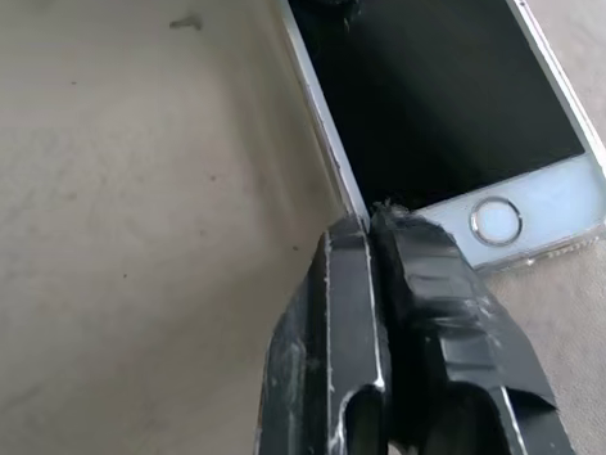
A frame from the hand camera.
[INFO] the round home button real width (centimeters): 1.0
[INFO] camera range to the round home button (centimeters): 10.3
